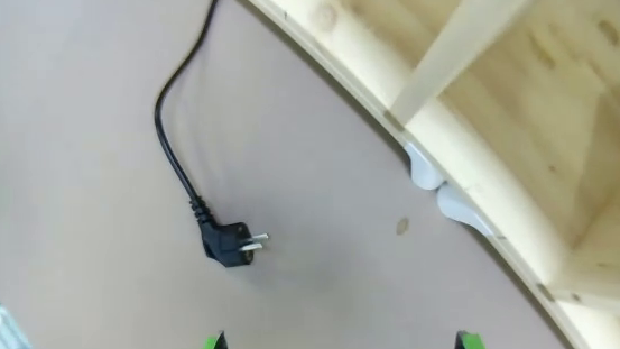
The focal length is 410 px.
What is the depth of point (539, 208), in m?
0.298
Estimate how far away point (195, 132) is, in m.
0.348
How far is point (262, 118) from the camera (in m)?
0.353
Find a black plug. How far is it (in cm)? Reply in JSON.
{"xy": [229, 244], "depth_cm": 31.9}
